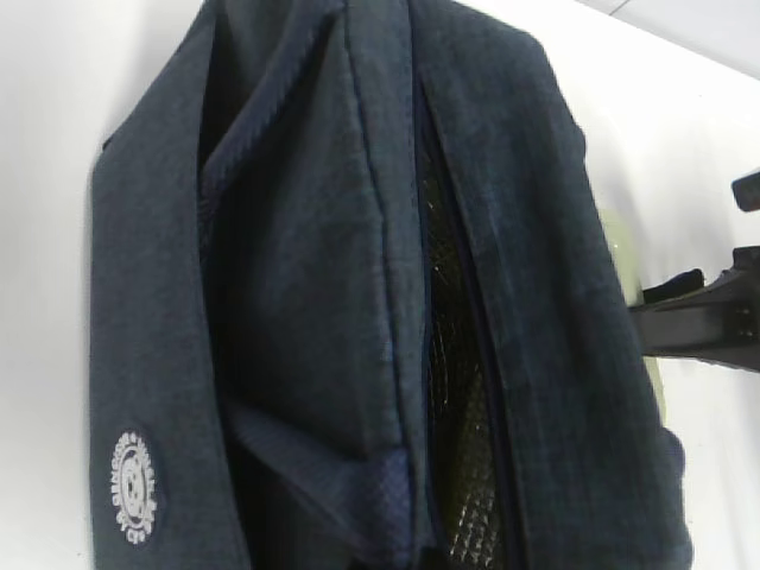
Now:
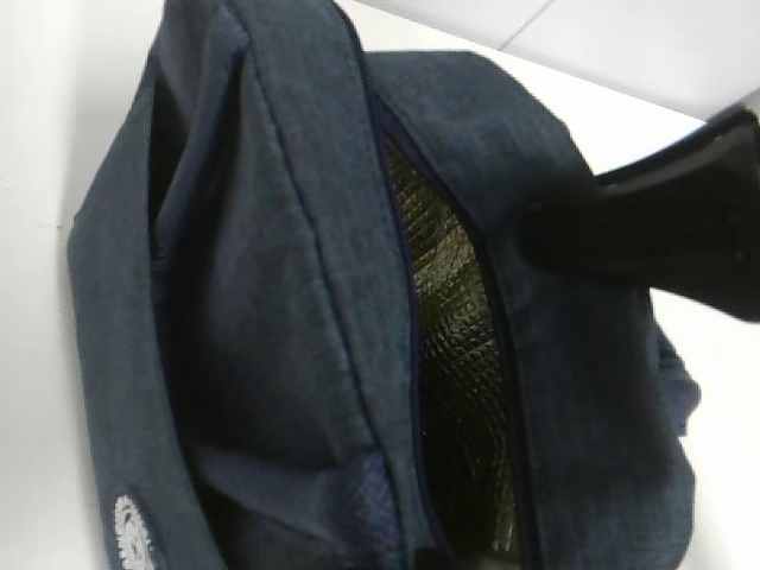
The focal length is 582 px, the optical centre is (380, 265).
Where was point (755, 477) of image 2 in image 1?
out of view
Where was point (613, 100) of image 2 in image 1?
[719, 75]
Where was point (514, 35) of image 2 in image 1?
[624, 3]
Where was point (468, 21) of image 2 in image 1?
out of view
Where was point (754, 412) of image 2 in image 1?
out of view
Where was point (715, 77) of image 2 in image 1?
out of view
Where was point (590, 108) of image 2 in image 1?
[695, 82]
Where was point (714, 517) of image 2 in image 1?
out of view
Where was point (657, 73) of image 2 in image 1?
out of view
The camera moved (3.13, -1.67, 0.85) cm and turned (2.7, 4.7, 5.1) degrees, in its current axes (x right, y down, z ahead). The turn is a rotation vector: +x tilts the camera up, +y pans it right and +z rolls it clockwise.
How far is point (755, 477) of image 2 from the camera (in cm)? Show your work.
Same point in image 1: out of view, so can't triangulate
Estimated depth ≈ 57.8 cm
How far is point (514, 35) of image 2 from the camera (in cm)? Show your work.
Same point in image 1: (624, 3)
Lens distortion: small
With the camera's turn undone = (624, 3) rotated by (-2.7, -4.7, -5.1) degrees = (544, 25)
Shift in x = 544 - 514 = 30 px
Pixels from centre = 544 - 380 = 164 px
Depth = (focal length × move right - pixels from centre × move ahead) / shift = (582 × 3.13 - 164 × 0.85) / 30 = (1821.66 - 139.4) / 30 = 1682.26 / 30 = 56.1 cm
